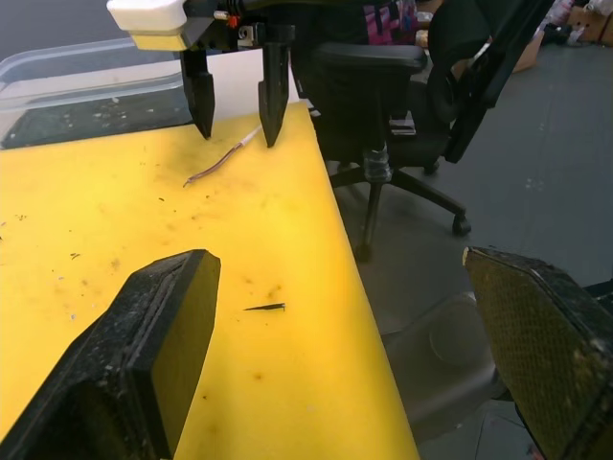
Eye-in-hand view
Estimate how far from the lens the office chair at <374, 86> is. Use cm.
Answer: ~83.4 centimeters.
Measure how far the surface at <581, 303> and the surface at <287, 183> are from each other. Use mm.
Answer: ~221 millimeters.
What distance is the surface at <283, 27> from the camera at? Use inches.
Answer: ~10.0 inches.
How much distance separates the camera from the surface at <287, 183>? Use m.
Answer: ~0.274 meters.
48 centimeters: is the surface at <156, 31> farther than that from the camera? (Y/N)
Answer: N.
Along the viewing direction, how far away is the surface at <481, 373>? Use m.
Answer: ~0.322 meters.
